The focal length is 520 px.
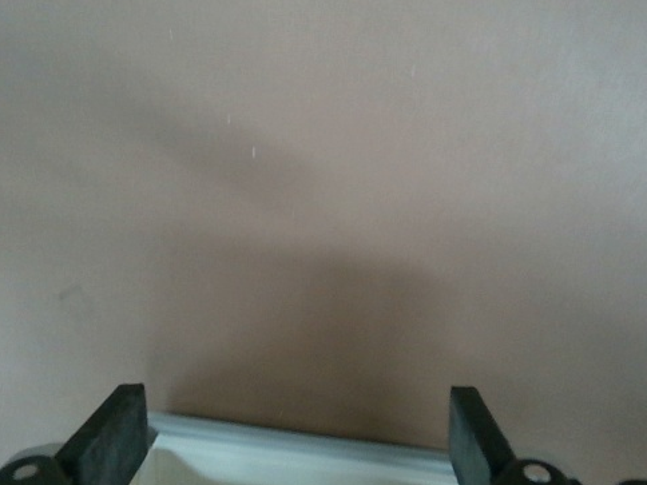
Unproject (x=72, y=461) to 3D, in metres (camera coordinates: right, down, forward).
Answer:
(-0.056, 0.049, 0.117)

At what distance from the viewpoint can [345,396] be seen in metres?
0.390

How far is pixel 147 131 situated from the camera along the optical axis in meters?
0.328

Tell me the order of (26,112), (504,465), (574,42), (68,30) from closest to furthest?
(504,465) → (574,42) → (68,30) → (26,112)

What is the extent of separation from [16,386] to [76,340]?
72 millimetres

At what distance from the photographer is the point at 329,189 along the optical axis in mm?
333

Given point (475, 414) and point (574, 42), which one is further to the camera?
point (574, 42)

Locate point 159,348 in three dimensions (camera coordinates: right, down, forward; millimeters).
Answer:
(-121, 78, 388)

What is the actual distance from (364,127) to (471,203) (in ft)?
0.276

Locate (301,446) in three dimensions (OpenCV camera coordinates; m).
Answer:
(-0.016, 0.151, 0.389)

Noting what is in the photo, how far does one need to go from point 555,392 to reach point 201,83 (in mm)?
324

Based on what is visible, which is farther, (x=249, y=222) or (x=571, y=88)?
(x=249, y=222)

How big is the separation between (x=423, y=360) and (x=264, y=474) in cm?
14.5

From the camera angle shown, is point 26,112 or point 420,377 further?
point 420,377

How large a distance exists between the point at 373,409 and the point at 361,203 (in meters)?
0.162

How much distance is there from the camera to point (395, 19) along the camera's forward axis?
293 millimetres

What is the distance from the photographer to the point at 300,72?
0.308 metres

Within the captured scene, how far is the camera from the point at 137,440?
0.148 metres

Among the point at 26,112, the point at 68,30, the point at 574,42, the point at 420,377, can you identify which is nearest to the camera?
the point at 574,42

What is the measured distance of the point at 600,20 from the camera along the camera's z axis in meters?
0.284

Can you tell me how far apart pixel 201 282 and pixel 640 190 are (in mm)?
294

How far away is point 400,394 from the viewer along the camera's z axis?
0.386 metres

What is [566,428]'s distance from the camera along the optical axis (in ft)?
1.265
